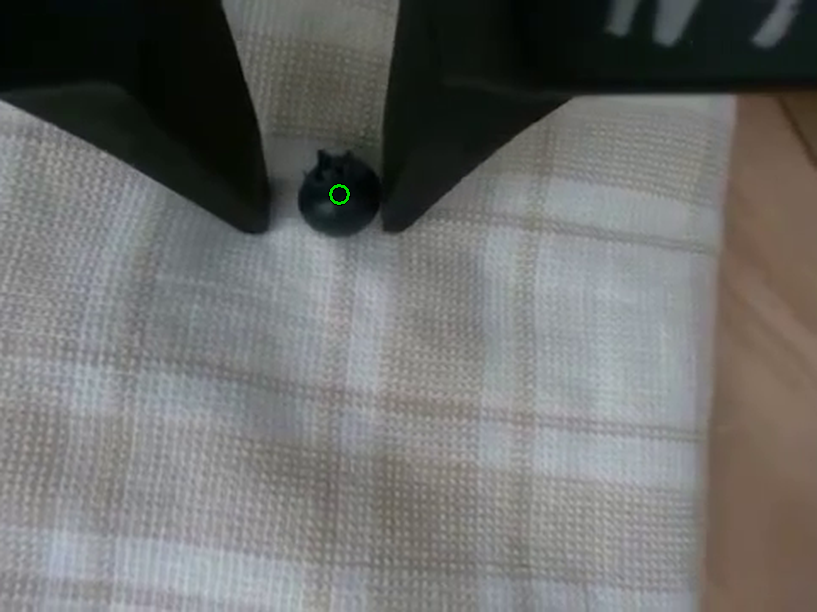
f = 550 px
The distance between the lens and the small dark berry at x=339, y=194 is 9.9 centimetres.
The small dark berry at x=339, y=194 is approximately 1.5 centimetres in width.
